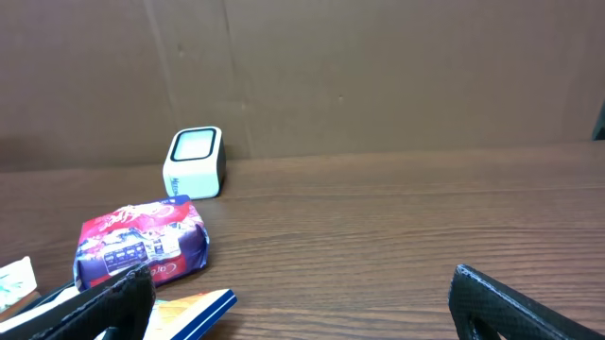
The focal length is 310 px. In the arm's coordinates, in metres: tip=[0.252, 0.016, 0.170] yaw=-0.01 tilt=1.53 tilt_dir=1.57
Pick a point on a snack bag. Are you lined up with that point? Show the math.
Snack bag: at (152, 232)
Going straight down, the gripper lands: below the image
Error right in the image ~ -0.169 m
Error up in the image ~ 0.189 m
Image right, in the arm's axes = (cos(yaw), sin(yaw)) = (cos(-0.01), sin(-0.01)) = (1.000, -0.010)
Image up, in the arm's axes = (-sin(yaw), cos(yaw)) = (0.010, 1.000)
Move = error right * image right + error up * image up = -0.169 * (1.000, -0.010) + 0.189 * (0.010, 1.000) = (-0.167, 0.191) m
Goal = tip + move = (0.252, 0.016) + (-0.167, 0.191) = (0.085, 0.207) m
Length of the move = sqrt((-0.167)**2 + 0.191**2) = 0.254 m
Lined up (within 0.02 m)? 0.254 >= 0.02, so no
